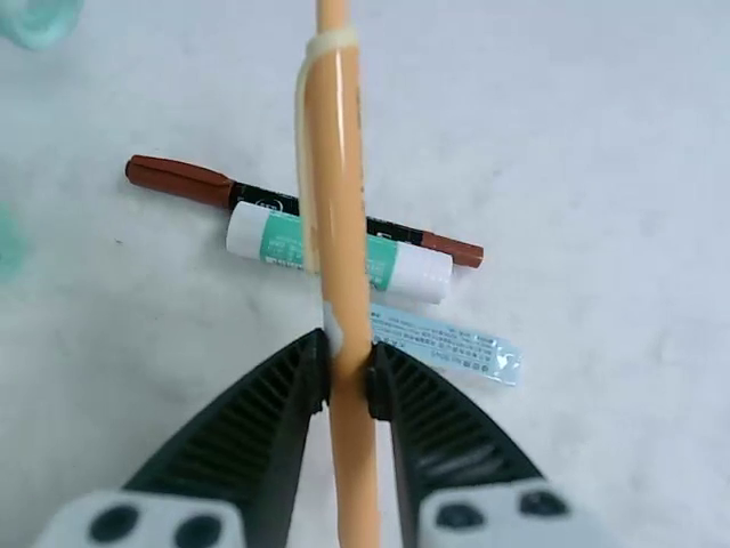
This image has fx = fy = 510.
Q: Quick one: depth of pixel [37, 362] in mm? Reply in plain English.
A: I'd say 173 millimeters.
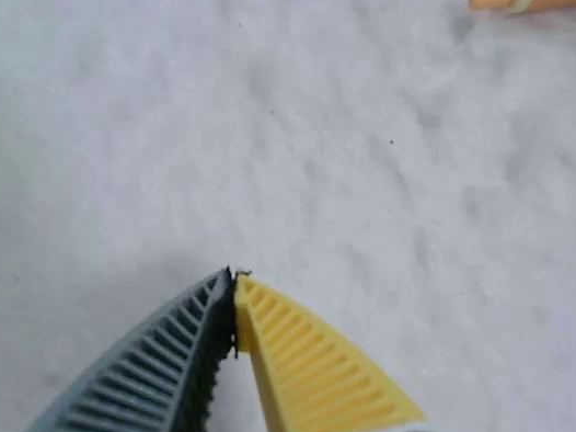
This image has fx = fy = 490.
Q: Quick one: depth of the bare white counter located at [80, 102] in mm? Reply in plain English.
A: I'd say 154 millimeters.
